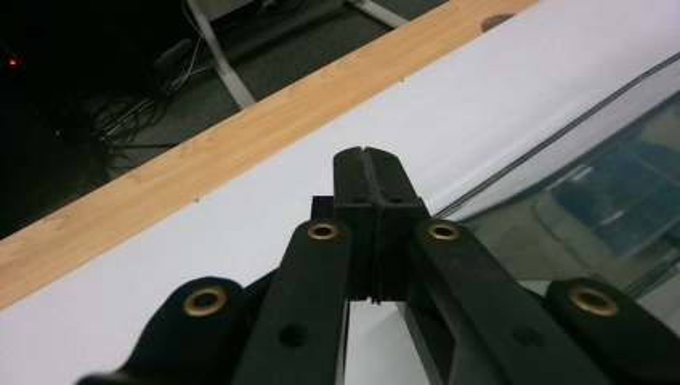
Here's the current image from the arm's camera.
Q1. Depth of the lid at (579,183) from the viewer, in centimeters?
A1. 20.4 cm

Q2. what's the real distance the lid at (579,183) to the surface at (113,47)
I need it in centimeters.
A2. 143.7 cm

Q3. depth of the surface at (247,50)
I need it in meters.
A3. 1.683 m

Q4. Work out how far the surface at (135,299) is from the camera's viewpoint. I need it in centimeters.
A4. 22.5 cm

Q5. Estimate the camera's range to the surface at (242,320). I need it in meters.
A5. 0.061 m

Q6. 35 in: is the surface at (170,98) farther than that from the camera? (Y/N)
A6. Y

